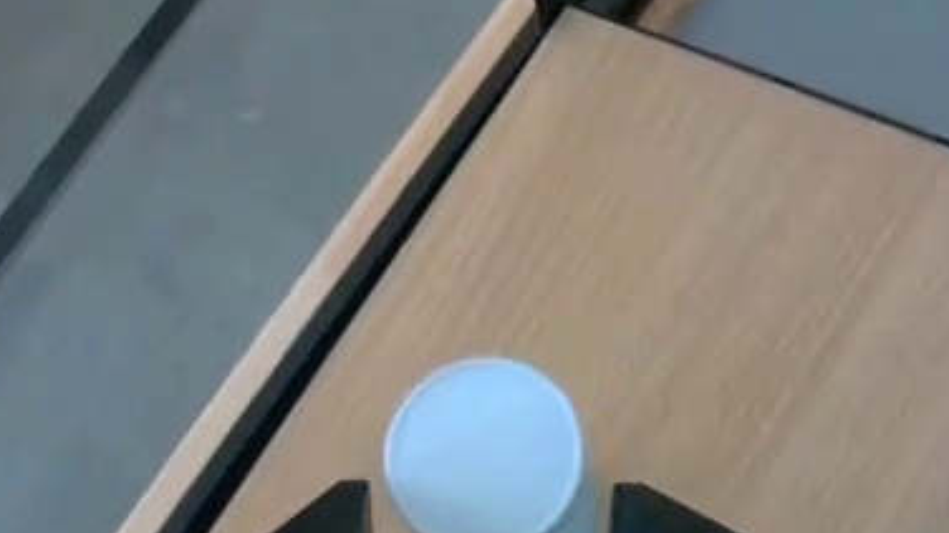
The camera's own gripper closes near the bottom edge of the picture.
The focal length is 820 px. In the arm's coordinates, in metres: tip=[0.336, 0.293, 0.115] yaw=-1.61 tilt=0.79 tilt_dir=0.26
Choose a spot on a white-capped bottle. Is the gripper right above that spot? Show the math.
White-capped bottle: at (485, 461)
Where the gripper would land: (494, 516)
Gap right in the image ~ 0.001 m
Gap up in the image ~ 0.006 m
Image right, in the arm's axes = (cos(yaw), sin(yaw)) = (cos(-1.61), sin(-1.61)) = (-0.039, -0.999)
Image up, in the arm's axes = (-sin(yaw), cos(yaw)) = (0.999, -0.039)
Move = gap right * image right + gap up * image up = 0.001 * (-0.039, -0.999) + 0.006 * (0.999, -0.039) = (0.006, -0.001) m
Goal = tip + move = (0.336, 0.293) + (0.006, -0.001) = (0.342, 0.292) m
Distance to move = sqrt(0.006**2 + (-0.001)**2) = 0.006 m
Lined up (within 0.02 m)? 0.006 < 0.02, so yes
